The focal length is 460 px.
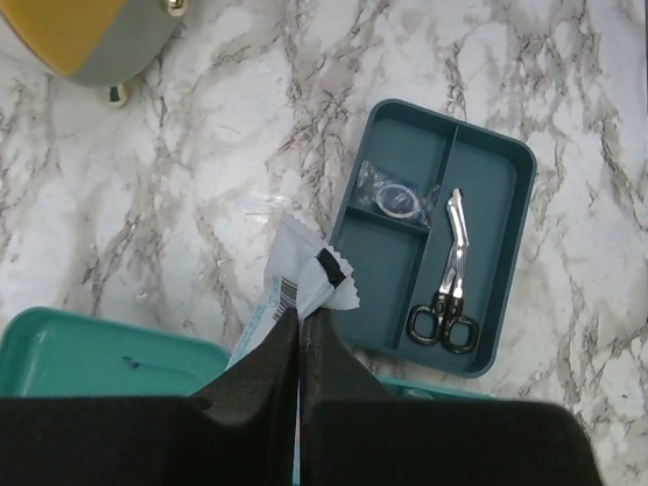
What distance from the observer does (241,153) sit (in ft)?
1.359

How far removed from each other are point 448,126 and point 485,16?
0.480 ft

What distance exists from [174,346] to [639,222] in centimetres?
43.5

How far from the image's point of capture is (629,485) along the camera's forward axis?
38.0cm

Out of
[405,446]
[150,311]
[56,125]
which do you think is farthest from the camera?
[56,125]

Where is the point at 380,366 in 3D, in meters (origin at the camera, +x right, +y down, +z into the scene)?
(0.048, 0.105, 0.384)

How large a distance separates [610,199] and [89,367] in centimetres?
47.0

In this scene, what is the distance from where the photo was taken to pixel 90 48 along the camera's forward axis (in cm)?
31.4

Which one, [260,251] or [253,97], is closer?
[260,251]

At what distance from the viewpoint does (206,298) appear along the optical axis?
15.06 inches

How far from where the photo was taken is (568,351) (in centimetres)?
40.1

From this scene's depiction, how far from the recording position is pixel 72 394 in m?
0.289

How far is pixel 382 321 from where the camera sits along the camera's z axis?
1.282 ft

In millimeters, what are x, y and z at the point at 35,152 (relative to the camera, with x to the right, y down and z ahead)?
(-250, -79, 397)

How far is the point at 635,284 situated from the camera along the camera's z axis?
0.421m

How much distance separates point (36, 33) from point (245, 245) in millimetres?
203

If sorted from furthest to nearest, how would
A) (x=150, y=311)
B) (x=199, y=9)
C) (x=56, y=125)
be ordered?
(x=199, y=9)
(x=56, y=125)
(x=150, y=311)

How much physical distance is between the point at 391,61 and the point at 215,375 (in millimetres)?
339

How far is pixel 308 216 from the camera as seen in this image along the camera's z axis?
0.407 metres

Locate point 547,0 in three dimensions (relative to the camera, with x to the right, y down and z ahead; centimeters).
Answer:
(23.4, -25.4, 48.3)

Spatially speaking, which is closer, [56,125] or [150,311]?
[150,311]

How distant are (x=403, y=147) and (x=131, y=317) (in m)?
0.282

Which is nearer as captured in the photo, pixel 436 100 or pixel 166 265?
pixel 166 265
